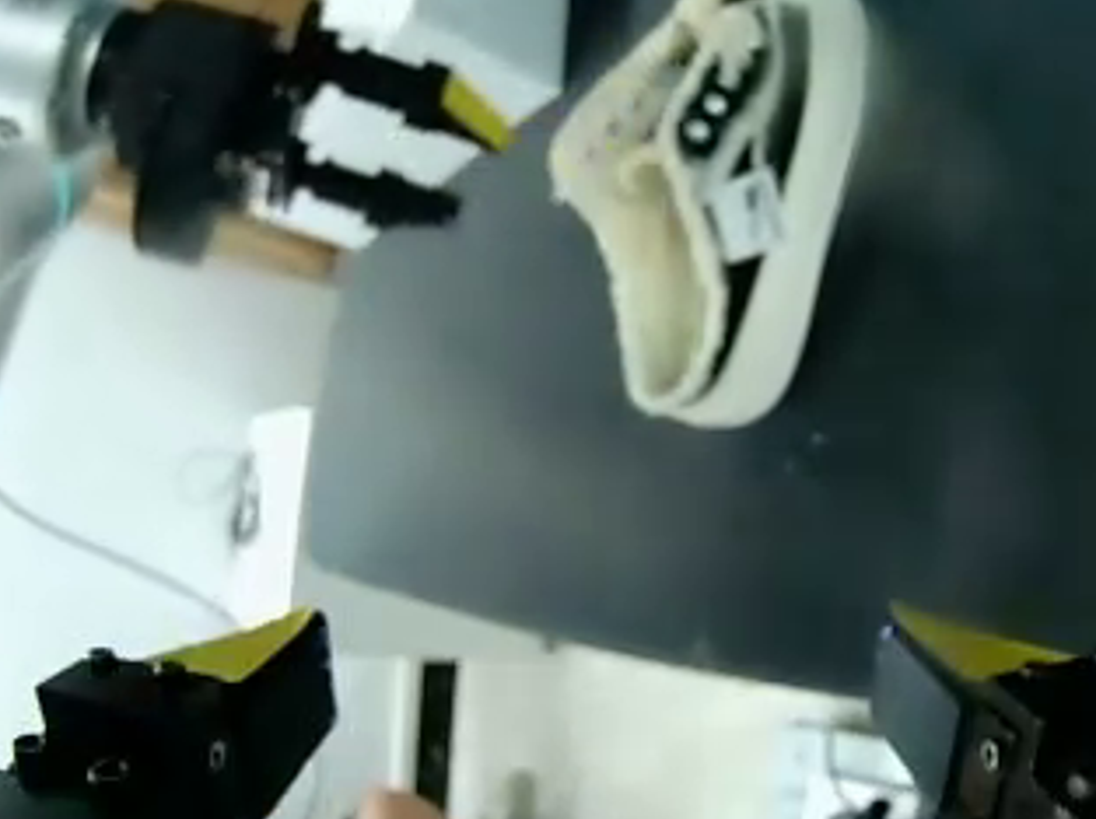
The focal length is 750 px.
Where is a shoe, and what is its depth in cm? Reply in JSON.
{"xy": [730, 180], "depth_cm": 30.8}
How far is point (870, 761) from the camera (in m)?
0.83
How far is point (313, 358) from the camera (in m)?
1.61
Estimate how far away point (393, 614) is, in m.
1.32
